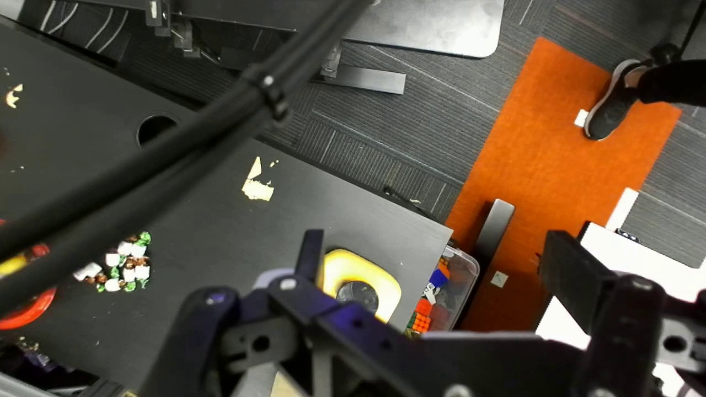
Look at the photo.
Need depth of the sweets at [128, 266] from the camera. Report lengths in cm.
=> 69.9 cm.
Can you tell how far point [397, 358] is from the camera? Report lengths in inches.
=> 3.1 in.
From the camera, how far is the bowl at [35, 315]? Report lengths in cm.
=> 68.3 cm.
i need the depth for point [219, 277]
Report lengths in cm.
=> 71.5 cm.
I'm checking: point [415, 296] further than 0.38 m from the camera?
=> Yes.
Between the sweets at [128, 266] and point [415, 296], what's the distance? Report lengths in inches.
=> 20.1 in.
